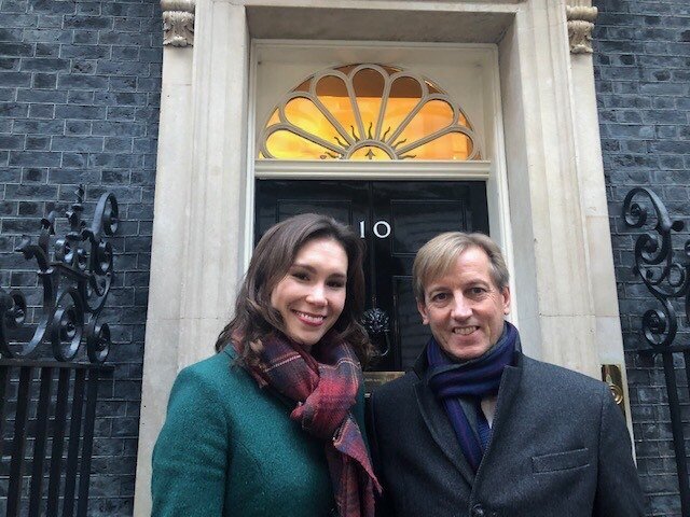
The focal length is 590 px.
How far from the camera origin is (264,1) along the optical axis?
13.3 feet

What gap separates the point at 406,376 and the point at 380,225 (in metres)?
2.40

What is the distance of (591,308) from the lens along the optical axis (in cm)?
367

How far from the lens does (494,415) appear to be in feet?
5.73

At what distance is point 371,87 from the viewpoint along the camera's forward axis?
4668 millimetres

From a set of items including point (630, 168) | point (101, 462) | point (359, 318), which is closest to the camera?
point (359, 318)

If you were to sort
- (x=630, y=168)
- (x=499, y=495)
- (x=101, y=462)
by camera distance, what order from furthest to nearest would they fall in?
1. (x=630, y=168)
2. (x=101, y=462)
3. (x=499, y=495)

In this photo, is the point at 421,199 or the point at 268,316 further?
the point at 421,199

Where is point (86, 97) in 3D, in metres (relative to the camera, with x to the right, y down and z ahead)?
(-1.83, -1.14, 4.15)

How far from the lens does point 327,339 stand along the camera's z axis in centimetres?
193

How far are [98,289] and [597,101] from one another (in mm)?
3740

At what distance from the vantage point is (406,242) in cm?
435

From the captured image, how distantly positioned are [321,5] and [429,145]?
1310 mm

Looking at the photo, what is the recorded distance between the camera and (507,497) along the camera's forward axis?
1621mm

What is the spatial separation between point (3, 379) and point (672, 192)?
4320 mm

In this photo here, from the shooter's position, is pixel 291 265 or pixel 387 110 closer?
pixel 291 265

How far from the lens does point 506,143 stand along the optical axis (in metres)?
4.38

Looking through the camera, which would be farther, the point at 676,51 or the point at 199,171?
the point at 676,51

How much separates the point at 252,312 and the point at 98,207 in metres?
2.26

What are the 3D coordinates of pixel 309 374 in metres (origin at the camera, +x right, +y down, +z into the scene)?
(-0.10, 0.33, 1.67)

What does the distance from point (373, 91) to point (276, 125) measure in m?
0.84

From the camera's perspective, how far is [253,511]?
4.96 ft

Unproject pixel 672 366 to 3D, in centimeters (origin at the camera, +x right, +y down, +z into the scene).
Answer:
(199, 66, 356)
